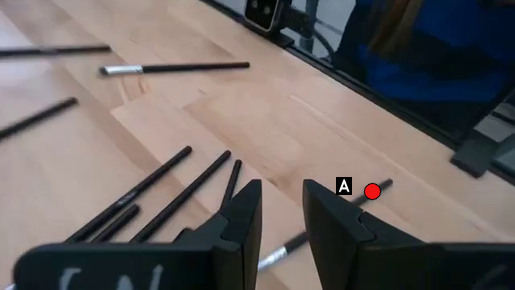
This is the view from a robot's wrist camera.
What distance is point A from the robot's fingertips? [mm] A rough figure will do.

113

